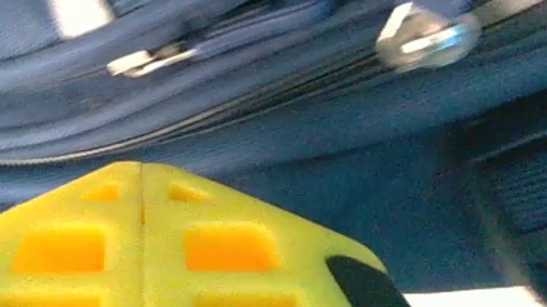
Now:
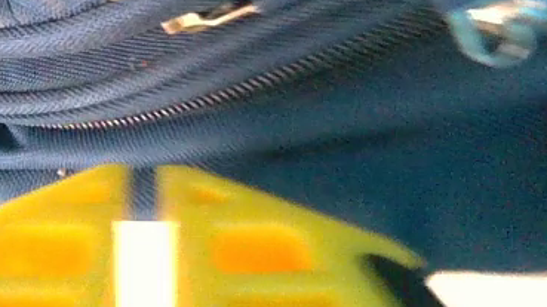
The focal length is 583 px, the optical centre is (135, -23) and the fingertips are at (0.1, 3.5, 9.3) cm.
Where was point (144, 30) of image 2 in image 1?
[97, 68]
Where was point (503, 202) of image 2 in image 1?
[396, 227]
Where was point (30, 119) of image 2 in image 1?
out of view
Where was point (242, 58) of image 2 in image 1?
[180, 99]
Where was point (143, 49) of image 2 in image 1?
[95, 90]
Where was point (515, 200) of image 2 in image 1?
[406, 226]
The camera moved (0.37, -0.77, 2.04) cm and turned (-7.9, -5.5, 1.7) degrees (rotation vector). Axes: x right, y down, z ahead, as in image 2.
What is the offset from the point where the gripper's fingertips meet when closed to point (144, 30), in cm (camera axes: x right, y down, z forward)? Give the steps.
Same point in image 1: (97, 68)
Lens distortion: small
With the camera's turn undone = (97, 68) rotated by (7.9, 5.5, -1.7) degrees = (155, -13)
Shift in y = -13 - 30 = -43 px
Pixels from centre = -13 - (-23) = 10 px
Depth = (focal length × move down - pixels from centre × move ahead) / shift = (583 × (-0.77) - 10 × 2.04) / (-43) = (-448.91 - 20.4) / (-43) = -469.31 / (-43) = 10.9 cm
Right of the camera = (x - centre x) × depth / focal length = (144 - 135) × 10.9 / 583 = 0.2 cm
Down from the camera = (y - centre y) × depth / focal length = (30 - (-23)) × 10.9 / 583 = 1.0 cm
Offset = (right, down, depth) - fingertips = (0.2, 1.0, 10.9) - (0.1, 3.5, 9.3) = (0.1, -2.5, 1.6) cm
Would closing now pinch that exact spot? no
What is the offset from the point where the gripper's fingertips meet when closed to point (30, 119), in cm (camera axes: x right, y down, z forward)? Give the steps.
Same point in image 1: out of view, so can't triangulate
Depth ≈ 12.6 cm
Right of the camera = (x - centre x) × depth / focal length = (30 - 135) × 12.6 / 583 = -2.3 cm
Down from the camera = (y - centre y) × depth / focal length = (119 - (-23)) × 12.6 / 583 = 3.1 cm
Offset = (right, down, depth) - fingertips = (-2.3, 3.1, 12.6) - (0.1, 3.5, 9.3) = (-2.4, -0.4, 3.3) cm
Would closing now pinch that exact spot? no
